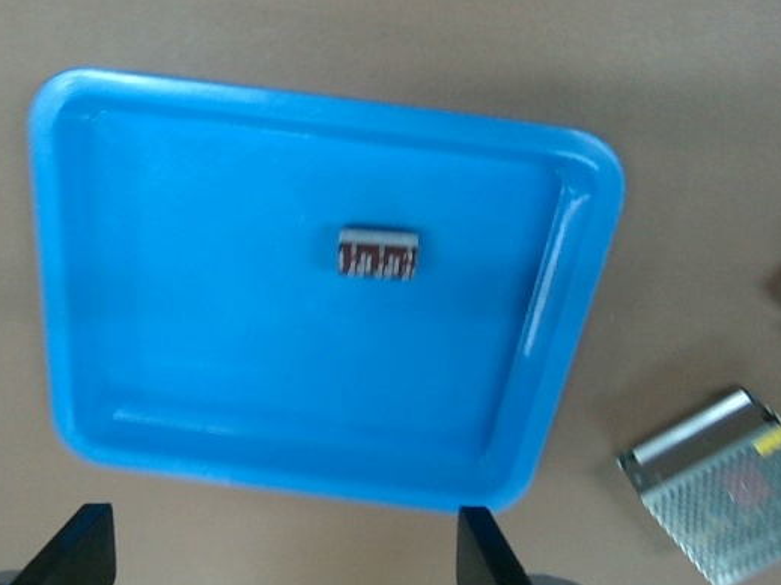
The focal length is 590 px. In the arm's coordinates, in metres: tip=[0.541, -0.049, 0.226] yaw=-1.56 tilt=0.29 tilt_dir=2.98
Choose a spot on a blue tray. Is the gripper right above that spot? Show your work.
Blue tray: pixel (215, 352)
Going straight down, the gripper lands at: (323, 281)
Gap right in the picture ≈ -0.076 m
Gap up in the picture ≈ -0.052 m
Picture right, in the arm's axes = (cos(yaw), sin(yaw)) = (cos(-1.56), sin(-1.56)) = (0.011, -1.000)
Picture up, in the arm's axes = (-sin(yaw), cos(yaw)) = (1.000, 0.011)
Move = gap right · picture right + gap up · picture up = -0.076 · (0.011, -1.000) + (-0.052) · (1.000, 0.011) = (-0.053, 0.075) m
New position = tip + move = (0.541, -0.049) + (-0.053, 0.075) = (0.488, 0.026) m
Distance to move = √((-0.053)² + 0.075²) = 0.092 m
Lined up (within 0.02 m)? 0.092 ≥ 0.02, so no
